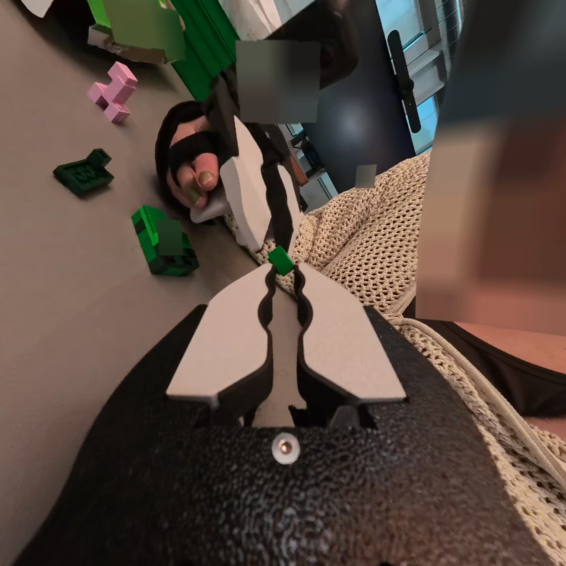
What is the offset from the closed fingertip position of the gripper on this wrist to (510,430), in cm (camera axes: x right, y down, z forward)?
(17.6, 12.4, 4.1)

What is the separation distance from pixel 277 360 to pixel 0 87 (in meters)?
0.277

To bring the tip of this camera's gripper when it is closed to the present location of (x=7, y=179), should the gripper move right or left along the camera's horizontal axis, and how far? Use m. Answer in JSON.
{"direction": "left", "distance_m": 0.138}

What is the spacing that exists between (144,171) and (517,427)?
0.369 metres

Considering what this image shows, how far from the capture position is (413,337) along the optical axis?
236mm

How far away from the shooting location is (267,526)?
4.0 cm

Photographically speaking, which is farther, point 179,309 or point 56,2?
point 56,2

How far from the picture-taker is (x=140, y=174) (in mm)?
209

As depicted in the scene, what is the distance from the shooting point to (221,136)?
143 mm

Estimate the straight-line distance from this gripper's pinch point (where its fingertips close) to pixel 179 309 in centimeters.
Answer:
8.6

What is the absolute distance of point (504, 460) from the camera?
0.597 ft

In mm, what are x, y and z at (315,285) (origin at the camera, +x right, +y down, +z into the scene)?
(15, 1, 107)

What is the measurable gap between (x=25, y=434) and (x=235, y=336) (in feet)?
0.269

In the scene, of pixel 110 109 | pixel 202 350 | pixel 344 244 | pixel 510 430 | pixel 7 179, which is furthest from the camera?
pixel 344 244

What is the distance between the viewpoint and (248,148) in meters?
0.157

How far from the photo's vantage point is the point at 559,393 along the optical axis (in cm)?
19.4

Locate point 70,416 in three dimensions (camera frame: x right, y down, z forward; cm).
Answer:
(-8.6, 5.4, 9.6)

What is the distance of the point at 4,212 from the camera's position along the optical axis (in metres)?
0.110

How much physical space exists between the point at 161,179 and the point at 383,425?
24.1 centimetres

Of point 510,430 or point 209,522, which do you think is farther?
point 510,430

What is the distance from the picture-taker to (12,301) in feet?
0.321

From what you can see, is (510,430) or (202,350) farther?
(510,430)

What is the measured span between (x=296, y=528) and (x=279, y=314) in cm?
27.5

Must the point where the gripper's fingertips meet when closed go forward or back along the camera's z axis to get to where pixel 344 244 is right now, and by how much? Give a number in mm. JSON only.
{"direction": "forward", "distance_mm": 233}

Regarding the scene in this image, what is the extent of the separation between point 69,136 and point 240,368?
0.206 metres

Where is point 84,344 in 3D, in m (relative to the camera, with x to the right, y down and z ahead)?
(-0.093, 0.029, 0.112)

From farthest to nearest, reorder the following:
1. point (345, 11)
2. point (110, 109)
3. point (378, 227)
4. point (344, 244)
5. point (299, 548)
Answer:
point (344, 244)
point (378, 227)
point (110, 109)
point (345, 11)
point (299, 548)
